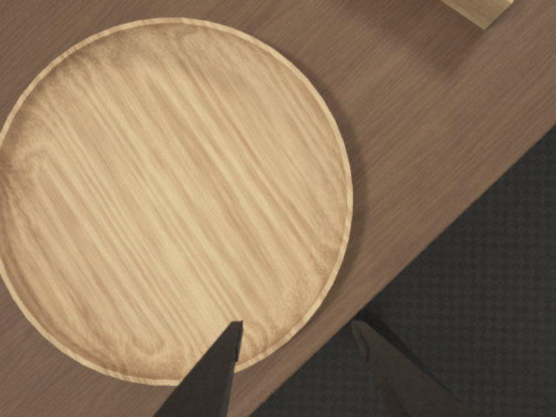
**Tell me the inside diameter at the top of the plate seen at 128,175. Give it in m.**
Approx. 0.271m.

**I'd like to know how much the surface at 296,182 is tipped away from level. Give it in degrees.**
Approx. 0°.

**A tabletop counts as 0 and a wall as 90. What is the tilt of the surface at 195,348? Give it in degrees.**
Approx. 25°.

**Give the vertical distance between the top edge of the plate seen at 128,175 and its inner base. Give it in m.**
Approx. 0.022m.

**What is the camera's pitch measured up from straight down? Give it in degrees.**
Approx. 2°.

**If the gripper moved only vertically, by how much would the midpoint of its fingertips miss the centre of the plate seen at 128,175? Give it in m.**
Approx. 0.110m.

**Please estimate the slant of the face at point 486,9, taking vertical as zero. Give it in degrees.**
Approx. 0°.

